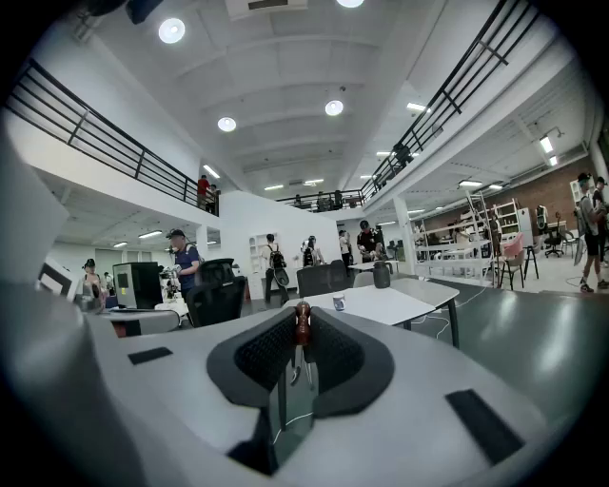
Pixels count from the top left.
The nearer to the camera, of the point at x=361, y=310 and the point at x=364, y=189, is the point at x=361, y=310.
From where the picture was taken, the point at x=345, y=175 is about 6.95m away.
Measured from the camera, the point at x=285, y=241 is 4.17m away.
The depth of the point at x=374, y=181 is 4.71m.
The picture puts the point at x=366, y=126 at a depth of 4.14m.
